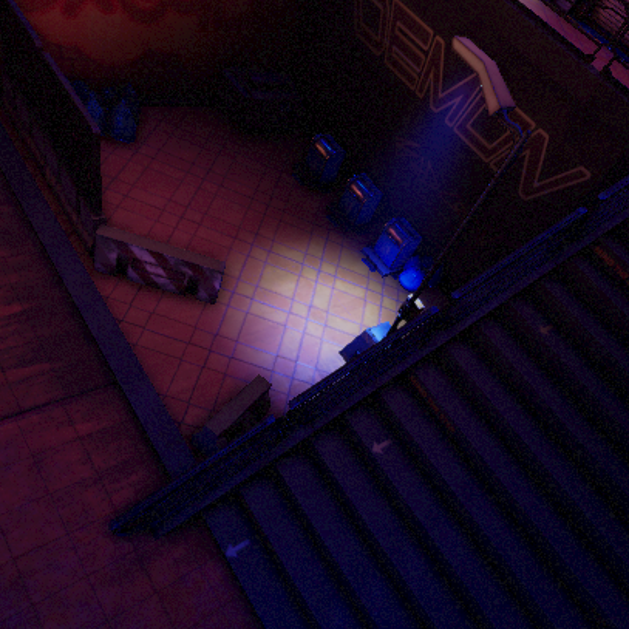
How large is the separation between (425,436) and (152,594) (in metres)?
4.82

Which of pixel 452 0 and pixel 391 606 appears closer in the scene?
pixel 391 606

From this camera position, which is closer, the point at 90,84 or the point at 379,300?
the point at 379,300

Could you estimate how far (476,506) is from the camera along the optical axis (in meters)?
7.37

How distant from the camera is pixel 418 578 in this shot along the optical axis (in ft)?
23.1

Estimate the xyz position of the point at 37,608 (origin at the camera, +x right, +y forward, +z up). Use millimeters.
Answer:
(-3728, 6513, -4004)

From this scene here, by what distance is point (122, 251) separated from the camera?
406 inches

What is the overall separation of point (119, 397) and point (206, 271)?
10.2 feet

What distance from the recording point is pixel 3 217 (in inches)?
425

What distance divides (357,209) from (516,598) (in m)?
10.3

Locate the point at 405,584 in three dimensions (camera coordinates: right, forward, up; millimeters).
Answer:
(1392, 6993, -4115)

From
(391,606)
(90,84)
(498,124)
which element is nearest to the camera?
(391,606)

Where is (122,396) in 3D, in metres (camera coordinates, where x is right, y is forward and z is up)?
(-3.39, 8.94, -1.52)

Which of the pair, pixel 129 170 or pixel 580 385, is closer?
pixel 580 385

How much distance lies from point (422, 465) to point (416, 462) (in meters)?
0.13

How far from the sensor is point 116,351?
30.8 ft

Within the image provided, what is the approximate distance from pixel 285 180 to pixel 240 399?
829 cm

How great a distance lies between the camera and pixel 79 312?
32.1 feet

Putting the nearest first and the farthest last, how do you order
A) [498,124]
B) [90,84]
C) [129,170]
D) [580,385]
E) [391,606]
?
[391,606] < [580,385] < [498,124] < [129,170] < [90,84]

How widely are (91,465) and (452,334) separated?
6326 mm

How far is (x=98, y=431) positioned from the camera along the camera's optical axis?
8.38 metres

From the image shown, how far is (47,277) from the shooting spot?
33.3ft

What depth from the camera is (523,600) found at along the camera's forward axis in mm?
6796
